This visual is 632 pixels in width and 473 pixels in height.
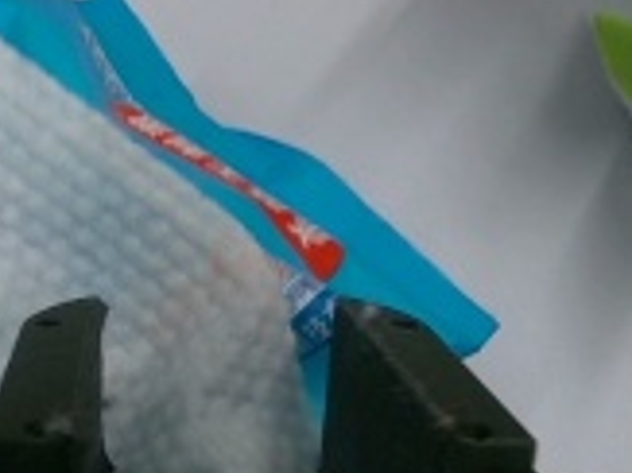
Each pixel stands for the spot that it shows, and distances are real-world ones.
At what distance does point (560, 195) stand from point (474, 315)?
0.063 meters

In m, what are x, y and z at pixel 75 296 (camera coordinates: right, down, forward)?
(-0.030, 0.007, 0.102)

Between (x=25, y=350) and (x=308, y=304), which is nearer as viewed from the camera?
(x=25, y=350)

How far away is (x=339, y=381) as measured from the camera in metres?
0.097

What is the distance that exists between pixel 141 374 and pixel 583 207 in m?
0.140

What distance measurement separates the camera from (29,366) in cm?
7.9

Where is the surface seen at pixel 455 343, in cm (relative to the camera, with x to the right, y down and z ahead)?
(2.3, 1.8, 14.9)

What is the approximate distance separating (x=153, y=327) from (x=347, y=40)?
5.64 inches

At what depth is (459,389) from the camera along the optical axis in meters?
0.081

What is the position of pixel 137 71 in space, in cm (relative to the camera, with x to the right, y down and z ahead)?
(-3.7, -3.4, 17.4)

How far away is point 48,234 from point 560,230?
0.448 feet

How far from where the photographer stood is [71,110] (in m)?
0.101

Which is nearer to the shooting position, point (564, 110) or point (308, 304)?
point (308, 304)

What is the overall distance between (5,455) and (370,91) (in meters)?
0.168

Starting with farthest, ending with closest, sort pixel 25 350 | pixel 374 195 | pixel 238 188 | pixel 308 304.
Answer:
pixel 374 195 > pixel 238 188 > pixel 308 304 > pixel 25 350

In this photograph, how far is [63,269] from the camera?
0.335 feet

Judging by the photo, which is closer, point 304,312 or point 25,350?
point 25,350

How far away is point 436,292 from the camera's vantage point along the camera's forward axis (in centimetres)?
15.9

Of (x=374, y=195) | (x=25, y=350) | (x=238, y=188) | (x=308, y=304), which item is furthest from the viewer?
(x=374, y=195)

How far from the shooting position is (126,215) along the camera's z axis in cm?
10.2

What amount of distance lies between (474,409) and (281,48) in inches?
6.35

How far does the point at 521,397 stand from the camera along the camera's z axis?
0.186 meters

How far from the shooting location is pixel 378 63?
224 mm
